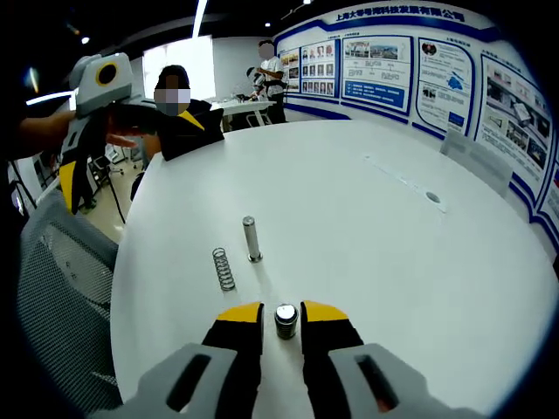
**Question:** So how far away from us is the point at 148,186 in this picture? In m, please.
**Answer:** 0.368 meters

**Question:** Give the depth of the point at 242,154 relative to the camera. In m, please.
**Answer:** 0.467 meters

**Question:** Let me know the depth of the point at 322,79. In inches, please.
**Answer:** 98.2 inches

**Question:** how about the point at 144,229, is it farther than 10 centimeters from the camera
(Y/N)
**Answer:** Y

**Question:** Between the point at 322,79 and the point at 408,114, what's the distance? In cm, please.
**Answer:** 170.6 centimeters

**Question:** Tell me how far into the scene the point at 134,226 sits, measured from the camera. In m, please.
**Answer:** 0.254 meters

